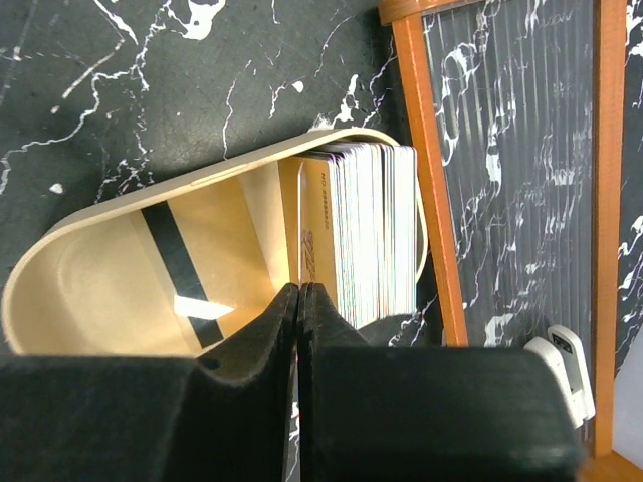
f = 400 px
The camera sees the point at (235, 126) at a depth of 201 mm.
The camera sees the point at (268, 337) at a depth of 88 mm.
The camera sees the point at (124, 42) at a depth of 171 mm.
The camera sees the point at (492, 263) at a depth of 309 mm.
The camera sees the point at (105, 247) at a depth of 184 mm.
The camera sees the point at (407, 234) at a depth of 185 mm.
